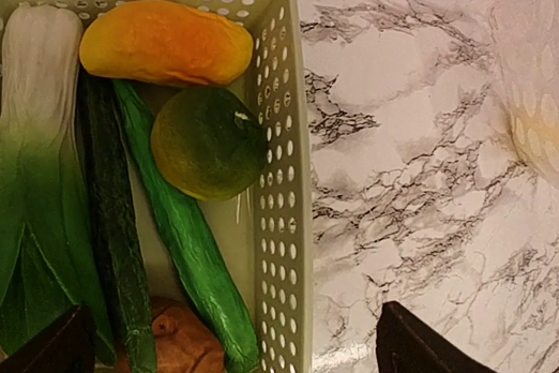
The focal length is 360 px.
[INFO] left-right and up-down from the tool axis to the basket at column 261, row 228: Right by 19 mm and down by 71 mm.
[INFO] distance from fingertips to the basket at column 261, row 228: 154 mm.
